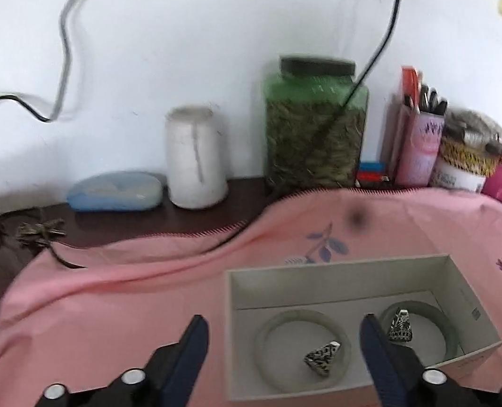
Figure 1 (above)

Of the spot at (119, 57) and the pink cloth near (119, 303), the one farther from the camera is the spot at (119, 57).
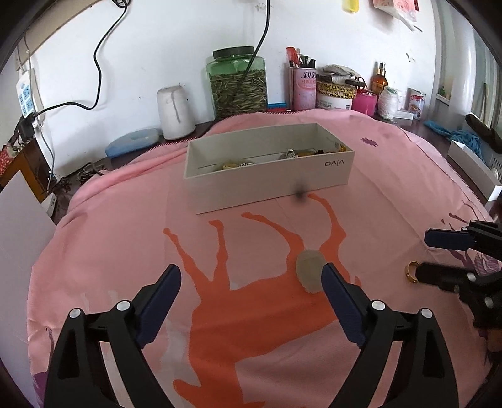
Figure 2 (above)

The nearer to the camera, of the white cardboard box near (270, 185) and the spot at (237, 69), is the white cardboard box near (270, 185).
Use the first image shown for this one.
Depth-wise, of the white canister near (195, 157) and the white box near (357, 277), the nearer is the white box.
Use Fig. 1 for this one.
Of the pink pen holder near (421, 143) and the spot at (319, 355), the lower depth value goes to the spot at (319, 355).
